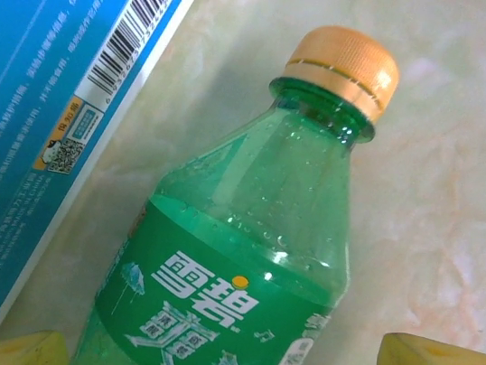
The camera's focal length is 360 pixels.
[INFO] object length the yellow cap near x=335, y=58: 1.1 inches
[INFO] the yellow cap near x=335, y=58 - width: 0.6 inches
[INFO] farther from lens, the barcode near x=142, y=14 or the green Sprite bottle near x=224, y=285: the barcode
